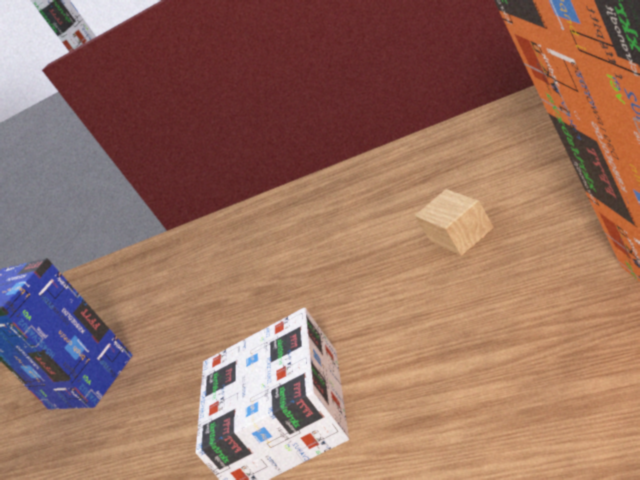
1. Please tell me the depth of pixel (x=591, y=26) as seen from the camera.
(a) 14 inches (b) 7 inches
(a) 14 inches
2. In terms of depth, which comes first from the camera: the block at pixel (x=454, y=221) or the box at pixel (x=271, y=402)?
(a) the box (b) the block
(a) the box
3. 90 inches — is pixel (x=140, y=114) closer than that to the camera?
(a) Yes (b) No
(a) Yes
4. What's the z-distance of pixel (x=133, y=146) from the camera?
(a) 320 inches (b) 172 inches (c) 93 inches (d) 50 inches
(d) 50 inches
